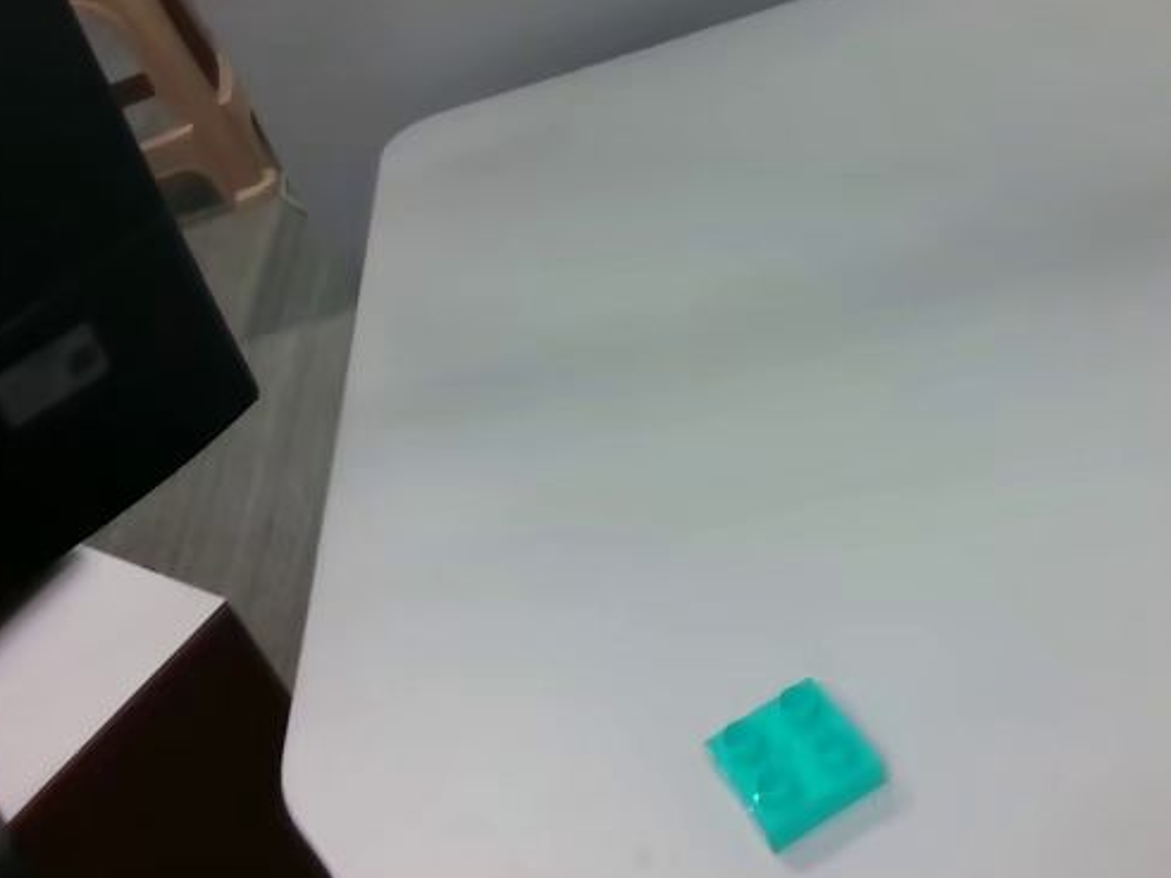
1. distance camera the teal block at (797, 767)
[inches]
13.0 inches
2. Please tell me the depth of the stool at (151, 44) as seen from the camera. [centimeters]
230.7 centimeters
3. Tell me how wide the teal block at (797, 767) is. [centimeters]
3.1 centimeters
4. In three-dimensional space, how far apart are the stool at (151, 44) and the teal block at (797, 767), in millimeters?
2272 millimeters
